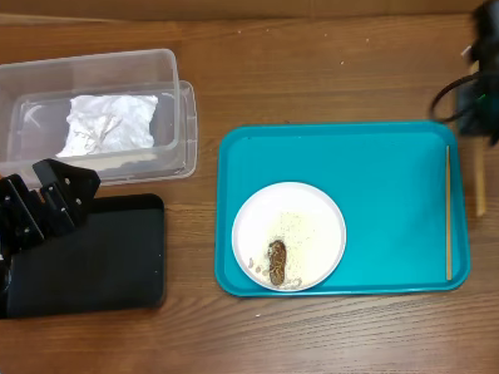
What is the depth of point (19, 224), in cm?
51.0
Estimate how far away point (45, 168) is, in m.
0.51
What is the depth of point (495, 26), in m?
0.66
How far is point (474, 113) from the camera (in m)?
0.76
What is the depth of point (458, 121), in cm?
75.6
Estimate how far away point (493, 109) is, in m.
0.70
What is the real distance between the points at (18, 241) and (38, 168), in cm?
6.9
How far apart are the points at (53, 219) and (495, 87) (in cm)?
46.7
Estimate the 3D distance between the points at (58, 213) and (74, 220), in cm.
1.7
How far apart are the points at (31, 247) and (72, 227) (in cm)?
3.9
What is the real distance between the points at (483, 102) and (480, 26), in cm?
9.0
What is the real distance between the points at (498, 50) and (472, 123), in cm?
17.1
